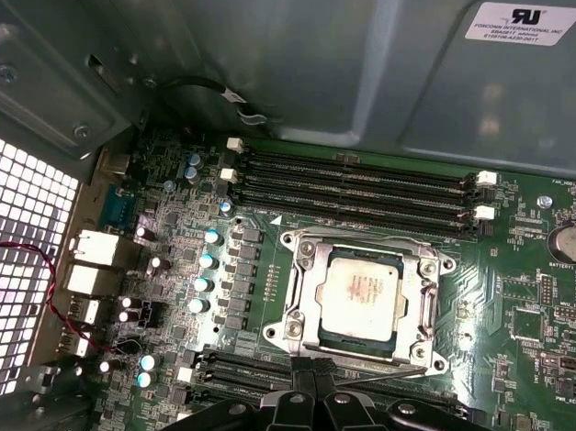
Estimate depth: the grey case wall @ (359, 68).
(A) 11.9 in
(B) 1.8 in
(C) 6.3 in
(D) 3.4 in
C

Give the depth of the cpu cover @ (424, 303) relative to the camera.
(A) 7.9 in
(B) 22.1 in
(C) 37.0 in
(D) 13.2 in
A

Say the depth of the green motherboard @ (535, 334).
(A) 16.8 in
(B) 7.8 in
B

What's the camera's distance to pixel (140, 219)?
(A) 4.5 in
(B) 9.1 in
B

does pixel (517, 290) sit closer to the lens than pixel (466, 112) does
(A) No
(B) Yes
A

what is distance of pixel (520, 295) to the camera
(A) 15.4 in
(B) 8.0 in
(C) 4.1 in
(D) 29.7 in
B

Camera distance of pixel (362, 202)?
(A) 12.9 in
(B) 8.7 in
B

